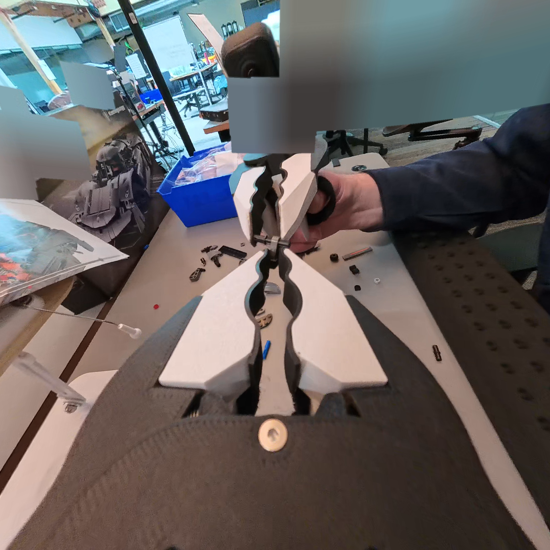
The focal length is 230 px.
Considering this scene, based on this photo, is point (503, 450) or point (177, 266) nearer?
point (503, 450)

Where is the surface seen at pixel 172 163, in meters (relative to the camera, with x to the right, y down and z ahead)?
(-1.407, -1.517, 3.154)

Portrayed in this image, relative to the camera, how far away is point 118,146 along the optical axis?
1.614 feet

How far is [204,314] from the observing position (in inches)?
3.36

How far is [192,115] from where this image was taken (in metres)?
4.845

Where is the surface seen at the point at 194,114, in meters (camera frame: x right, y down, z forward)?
(-1.711, -3.402, 4.880)

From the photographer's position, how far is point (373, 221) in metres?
0.315

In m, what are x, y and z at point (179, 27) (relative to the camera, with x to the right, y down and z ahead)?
(-1.630, -4.203, 3.925)

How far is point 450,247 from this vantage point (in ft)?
1.034

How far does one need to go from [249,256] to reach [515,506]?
15.73 inches

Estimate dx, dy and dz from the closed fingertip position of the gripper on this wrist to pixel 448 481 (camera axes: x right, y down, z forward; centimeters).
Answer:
(3.2, 5.4, -10.9)

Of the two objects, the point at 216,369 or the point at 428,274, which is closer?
the point at 216,369

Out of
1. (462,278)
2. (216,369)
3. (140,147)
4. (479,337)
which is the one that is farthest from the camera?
(140,147)

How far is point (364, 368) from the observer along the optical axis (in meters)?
0.067

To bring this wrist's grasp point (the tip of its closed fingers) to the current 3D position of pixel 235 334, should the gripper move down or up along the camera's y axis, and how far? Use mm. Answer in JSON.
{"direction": "down", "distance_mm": 36}

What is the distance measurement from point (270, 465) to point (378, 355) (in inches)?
1.71

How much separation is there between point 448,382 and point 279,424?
0.843ft

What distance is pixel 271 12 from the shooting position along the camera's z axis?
155.92 inches

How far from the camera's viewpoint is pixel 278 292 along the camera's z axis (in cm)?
35.4

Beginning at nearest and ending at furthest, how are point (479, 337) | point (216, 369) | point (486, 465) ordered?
point (216, 369), point (486, 465), point (479, 337)

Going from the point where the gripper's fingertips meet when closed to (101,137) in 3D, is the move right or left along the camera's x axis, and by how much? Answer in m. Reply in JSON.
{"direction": "left", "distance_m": 0.341}

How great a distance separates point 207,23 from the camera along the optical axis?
164.1cm

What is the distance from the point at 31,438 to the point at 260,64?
483 mm

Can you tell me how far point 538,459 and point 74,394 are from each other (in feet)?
1.431

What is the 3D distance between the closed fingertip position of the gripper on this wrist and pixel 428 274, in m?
0.246

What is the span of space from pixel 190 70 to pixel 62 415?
6.051 m

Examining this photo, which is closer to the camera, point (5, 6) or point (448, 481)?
point (448, 481)
